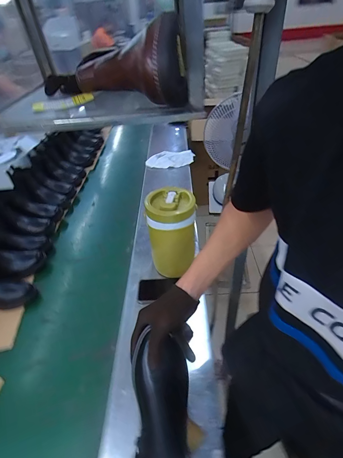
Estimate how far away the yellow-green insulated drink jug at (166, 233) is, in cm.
75.3
